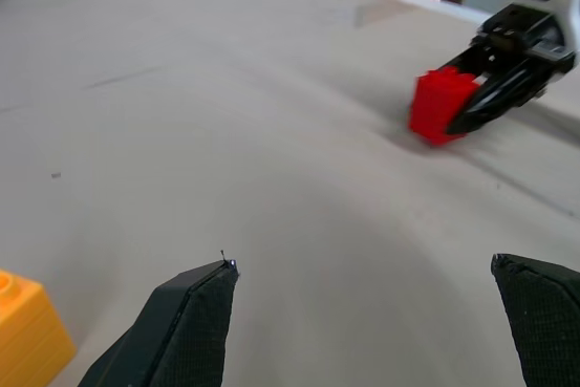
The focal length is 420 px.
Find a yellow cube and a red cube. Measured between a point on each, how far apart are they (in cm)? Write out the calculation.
Yellow cube: pixel (21, 344), depth ≈ 13.2 cm
Red cube: pixel (442, 105), depth ≈ 27.3 cm
Gap across the image ≈ 21.6 cm
Depth gap = 27.3 - 13.2 = 14.1 cm
Straight-line distance = √(gap across the image² + depth gap²) = √(21.6² + 14.1²) = 25.8 cm
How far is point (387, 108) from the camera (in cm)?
33.8
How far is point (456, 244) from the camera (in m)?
0.231
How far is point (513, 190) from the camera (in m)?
0.274
